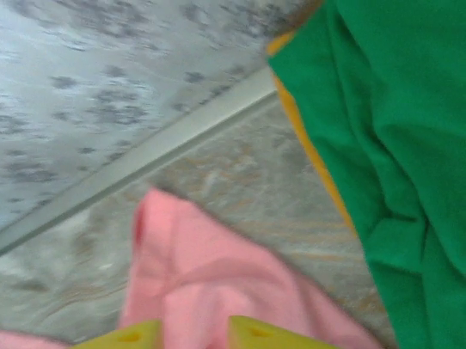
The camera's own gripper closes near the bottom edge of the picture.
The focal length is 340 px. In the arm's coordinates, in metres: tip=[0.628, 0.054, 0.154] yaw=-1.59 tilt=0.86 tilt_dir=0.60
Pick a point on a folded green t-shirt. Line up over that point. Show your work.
Folded green t-shirt: at (397, 129)
Where the gripper would land: (311, 306)
Offset right in the image: about 0.055 m
Offset up in the image: about 0.069 m
Image right, in the arm's axes = (cos(yaw), sin(yaw)) = (cos(-1.59), sin(-1.59)) = (-0.019, -1.000)
Image up, in the arm's axes = (-sin(yaw), cos(yaw)) = (1.000, -0.019)
Move = offset right * image right + offset up * image up = 0.055 * (-0.019, -1.000) + 0.069 * (1.000, -0.019) = (0.068, -0.056) m
Goal = tip + move = (0.628, 0.054) + (0.068, -0.056) = (0.696, -0.002) m
Distance to move = sqrt(0.068^2 + (-0.056)^2) = 0.088 m
Lined up to begin with (within 0.02 m)? 0.088 >= 0.02, so no
